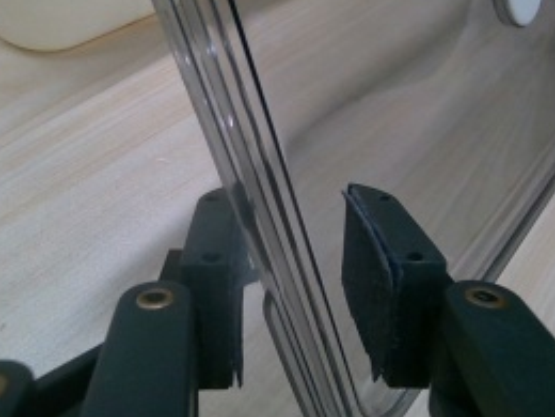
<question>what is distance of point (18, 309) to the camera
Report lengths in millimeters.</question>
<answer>141 millimeters</answer>
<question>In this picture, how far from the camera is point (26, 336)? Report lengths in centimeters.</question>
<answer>13.7 centimeters</answer>
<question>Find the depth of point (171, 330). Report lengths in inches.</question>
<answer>2.5 inches</answer>
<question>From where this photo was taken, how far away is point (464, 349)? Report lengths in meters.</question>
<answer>0.065 meters</answer>
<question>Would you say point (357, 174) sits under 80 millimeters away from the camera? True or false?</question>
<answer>False</answer>
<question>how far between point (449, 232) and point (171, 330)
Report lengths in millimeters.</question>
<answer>167 millimeters</answer>
